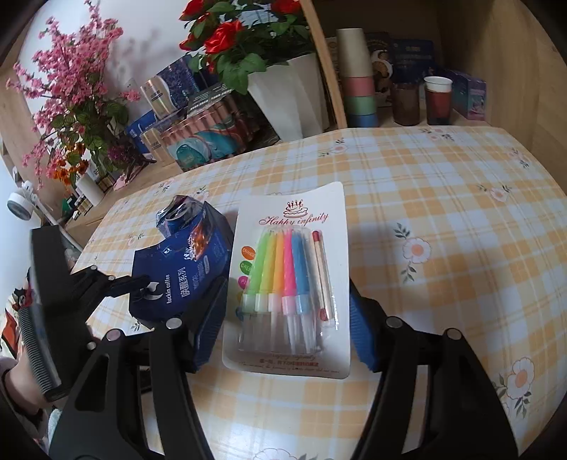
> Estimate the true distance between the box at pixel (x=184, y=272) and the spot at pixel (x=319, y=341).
19.8 centimetres
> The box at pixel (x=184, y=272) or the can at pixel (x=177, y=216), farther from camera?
The can
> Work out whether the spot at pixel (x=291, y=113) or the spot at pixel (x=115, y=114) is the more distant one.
The spot at pixel (x=115, y=114)
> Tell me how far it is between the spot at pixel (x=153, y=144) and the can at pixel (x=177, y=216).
56.3 centimetres
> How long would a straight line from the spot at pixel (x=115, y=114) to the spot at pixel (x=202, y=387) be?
110.3 centimetres
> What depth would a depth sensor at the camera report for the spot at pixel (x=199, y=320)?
7.7 centimetres
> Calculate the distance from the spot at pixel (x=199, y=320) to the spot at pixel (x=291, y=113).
42.6 centimetres
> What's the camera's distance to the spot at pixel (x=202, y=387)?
15.1 centimetres
